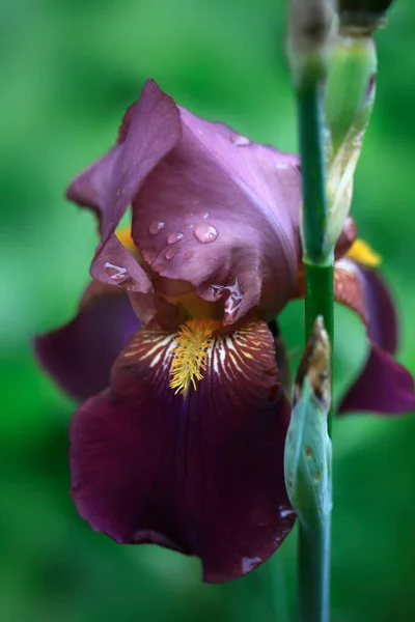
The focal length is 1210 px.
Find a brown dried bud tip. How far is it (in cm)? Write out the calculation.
Pixel: (315, 366)
Edge pixels: (319, 315), (325, 410)
Apparent size = sqrt((325 - 319)^2 + (410 - 315)^2) = 95 px
True size ≈ 2.1 cm
Distance = focal length * true size / apparent size = 1210 * 2.1 / 95 = 26.7 cm
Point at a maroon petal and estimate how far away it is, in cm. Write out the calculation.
Pixel: (189, 451)
Edge pixels: (176, 333), (205, 580)
Apparent size = sqrt((205 - 176)^2 + (580 - 333)^2) = 249 px
True size ≈ 6.5 cm
Distance = focal length * true size / apparent size = 1210 * 6.5 / 249 = 31.6 cm
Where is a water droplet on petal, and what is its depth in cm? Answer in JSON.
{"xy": [229, 297], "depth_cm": 31.7}
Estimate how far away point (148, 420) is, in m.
0.321
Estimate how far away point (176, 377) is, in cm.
31.8
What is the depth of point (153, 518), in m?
0.324
